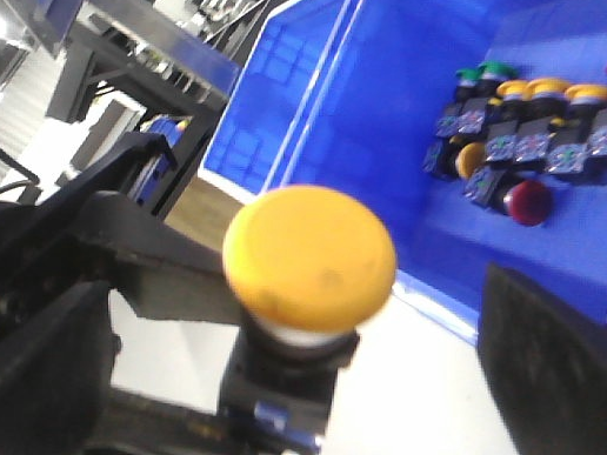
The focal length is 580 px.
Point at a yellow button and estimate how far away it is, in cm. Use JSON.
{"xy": [308, 255], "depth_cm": 12.2}
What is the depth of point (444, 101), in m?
0.633
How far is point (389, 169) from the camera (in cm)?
61.9
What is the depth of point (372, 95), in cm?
60.7
